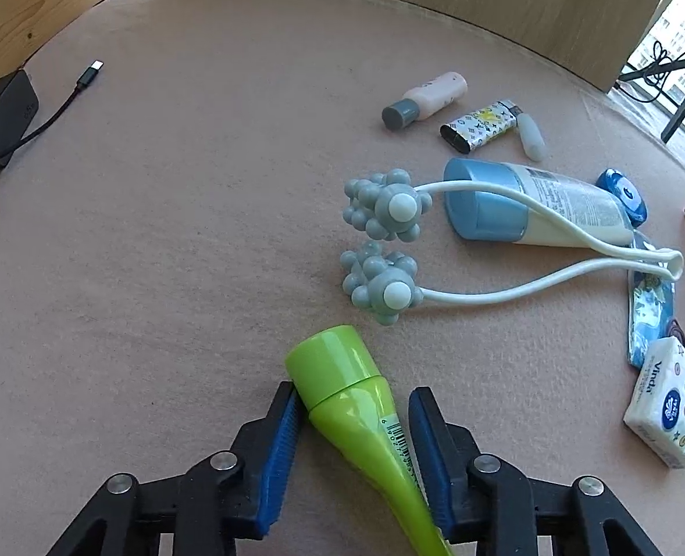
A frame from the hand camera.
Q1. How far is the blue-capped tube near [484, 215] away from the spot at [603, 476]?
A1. Approx. 14.8 centimetres

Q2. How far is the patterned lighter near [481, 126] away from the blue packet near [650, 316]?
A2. Approx. 16.4 centimetres

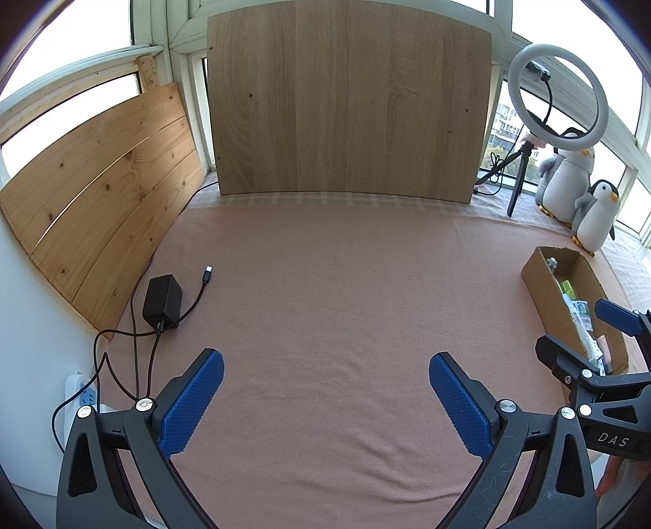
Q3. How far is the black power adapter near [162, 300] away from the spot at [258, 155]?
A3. Approx. 33.1 centimetres

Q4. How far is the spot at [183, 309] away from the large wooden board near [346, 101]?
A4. Approx. 43.9 centimetres

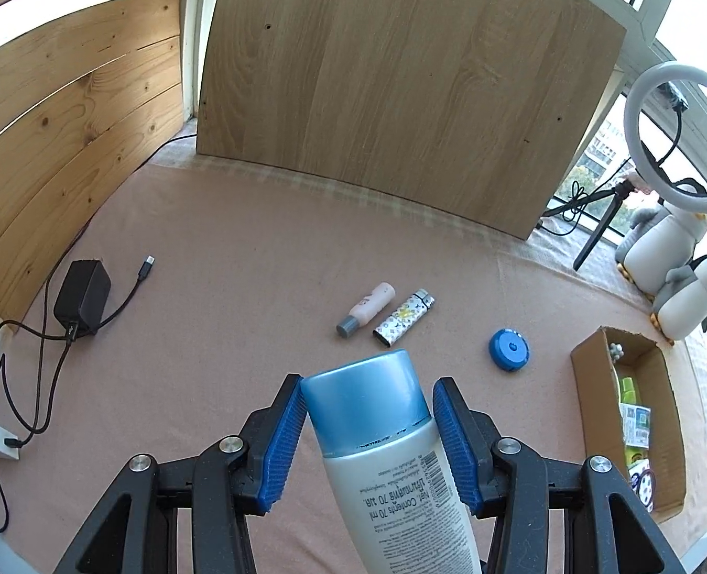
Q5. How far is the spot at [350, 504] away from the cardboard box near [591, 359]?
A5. Approx. 36.6 centimetres

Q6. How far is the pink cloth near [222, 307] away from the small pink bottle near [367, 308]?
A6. Approx. 14.2 centimetres

